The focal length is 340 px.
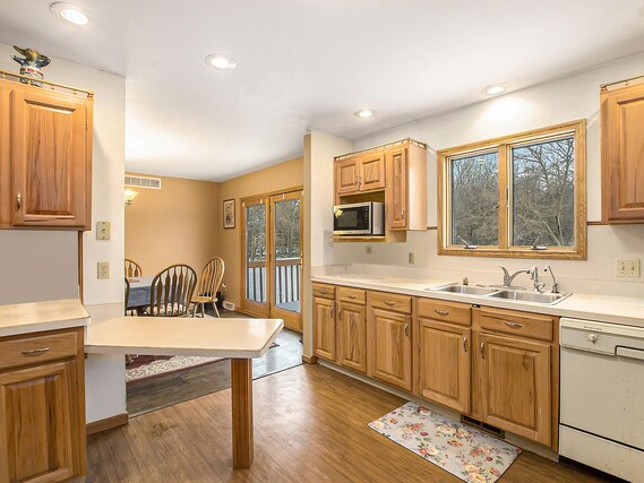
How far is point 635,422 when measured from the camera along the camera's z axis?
5.57 ft

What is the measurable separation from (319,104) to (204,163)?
2821 mm

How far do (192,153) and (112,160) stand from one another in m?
2.29

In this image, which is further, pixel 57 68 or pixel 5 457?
pixel 57 68

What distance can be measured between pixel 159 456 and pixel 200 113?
2747mm

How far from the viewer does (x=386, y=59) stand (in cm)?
225

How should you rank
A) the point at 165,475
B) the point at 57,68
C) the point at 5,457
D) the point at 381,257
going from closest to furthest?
1. the point at 5,457
2. the point at 165,475
3. the point at 57,68
4. the point at 381,257

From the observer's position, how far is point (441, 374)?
2.47m

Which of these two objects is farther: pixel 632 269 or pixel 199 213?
pixel 199 213

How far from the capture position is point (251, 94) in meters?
2.81

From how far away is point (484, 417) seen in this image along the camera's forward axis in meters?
2.23

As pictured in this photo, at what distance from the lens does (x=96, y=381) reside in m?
2.35

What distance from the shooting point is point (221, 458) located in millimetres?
2049

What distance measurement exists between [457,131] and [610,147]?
120 centimetres

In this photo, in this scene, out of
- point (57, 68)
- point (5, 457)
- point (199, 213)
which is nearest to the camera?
point (5, 457)

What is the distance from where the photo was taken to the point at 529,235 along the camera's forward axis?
2.66 metres

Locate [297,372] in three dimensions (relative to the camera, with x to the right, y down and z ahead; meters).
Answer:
(-0.24, 1.29, 3.38)

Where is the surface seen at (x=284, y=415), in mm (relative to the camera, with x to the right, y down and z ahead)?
(-275, 1292, 2554)

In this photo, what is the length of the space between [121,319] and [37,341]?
2.09 ft

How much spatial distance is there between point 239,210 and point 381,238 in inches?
142

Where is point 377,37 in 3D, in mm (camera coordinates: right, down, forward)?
(326, -1192, 2009)

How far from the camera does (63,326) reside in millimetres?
1697

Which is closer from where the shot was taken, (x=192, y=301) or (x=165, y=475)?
(x=165, y=475)
